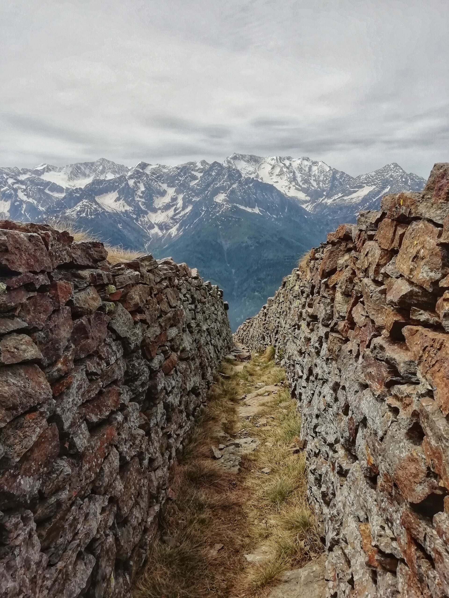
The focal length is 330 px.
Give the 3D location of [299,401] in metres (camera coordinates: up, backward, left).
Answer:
(-3.60, -11.40, -2.62)

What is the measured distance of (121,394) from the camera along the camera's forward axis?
6.39 meters

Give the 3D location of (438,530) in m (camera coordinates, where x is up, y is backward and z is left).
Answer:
(-2.16, -3.05, -2.00)

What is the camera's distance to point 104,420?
577cm

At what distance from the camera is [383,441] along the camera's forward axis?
4.20 meters

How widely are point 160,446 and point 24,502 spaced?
14.5 feet

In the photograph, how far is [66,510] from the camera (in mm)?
4348

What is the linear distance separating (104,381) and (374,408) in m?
4.46

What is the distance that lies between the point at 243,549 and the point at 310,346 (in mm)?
5393

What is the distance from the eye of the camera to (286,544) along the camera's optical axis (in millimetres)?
6320

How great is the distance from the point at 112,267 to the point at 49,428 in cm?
380

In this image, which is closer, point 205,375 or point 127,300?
point 127,300

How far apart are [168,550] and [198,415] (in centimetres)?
531

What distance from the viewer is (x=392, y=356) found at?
416 centimetres

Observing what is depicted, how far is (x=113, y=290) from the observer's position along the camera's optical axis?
670cm

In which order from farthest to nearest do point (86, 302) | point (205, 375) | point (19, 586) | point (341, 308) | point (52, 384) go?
1. point (205, 375)
2. point (341, 308)
3. point (86, 302)
4. point (52, 384)
5. point (19, 586)

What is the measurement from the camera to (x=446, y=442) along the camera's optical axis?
2.98 m

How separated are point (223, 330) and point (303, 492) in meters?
18.4

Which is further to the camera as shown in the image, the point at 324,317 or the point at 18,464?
the point at 324,317

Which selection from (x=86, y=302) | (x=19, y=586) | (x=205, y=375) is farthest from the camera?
(x=205, y=375)

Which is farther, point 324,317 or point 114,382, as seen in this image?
point 324,317

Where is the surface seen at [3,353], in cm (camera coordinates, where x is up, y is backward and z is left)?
(-61, -368, 249)

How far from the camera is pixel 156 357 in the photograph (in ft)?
26.7
